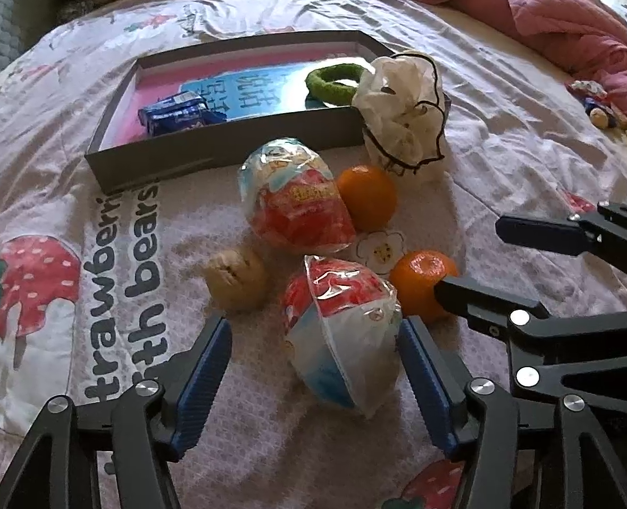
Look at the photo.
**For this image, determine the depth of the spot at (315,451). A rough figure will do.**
0.13 m.

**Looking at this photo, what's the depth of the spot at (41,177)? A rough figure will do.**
0.23 m.

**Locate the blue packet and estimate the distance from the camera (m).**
(177,114), 0.23 m

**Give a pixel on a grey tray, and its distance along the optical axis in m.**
(217,154), 0.23 m

